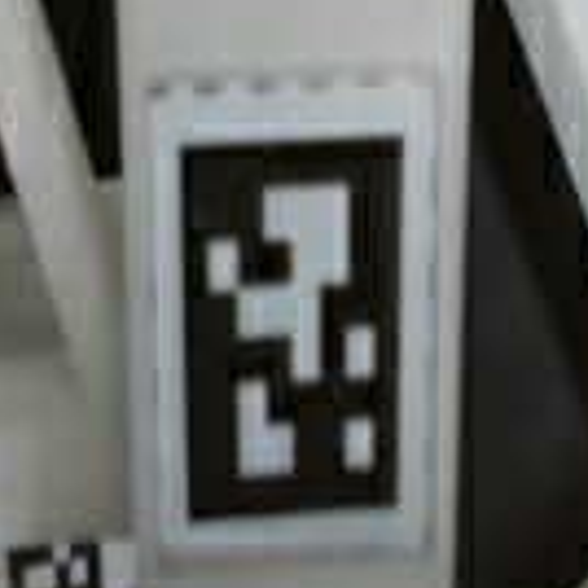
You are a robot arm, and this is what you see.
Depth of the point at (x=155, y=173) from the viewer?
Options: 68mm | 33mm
68mm
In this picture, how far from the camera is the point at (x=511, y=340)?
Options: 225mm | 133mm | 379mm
225mm
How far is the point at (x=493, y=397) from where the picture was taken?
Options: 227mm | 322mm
227mm
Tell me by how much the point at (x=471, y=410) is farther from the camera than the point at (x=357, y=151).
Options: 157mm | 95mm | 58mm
157mm
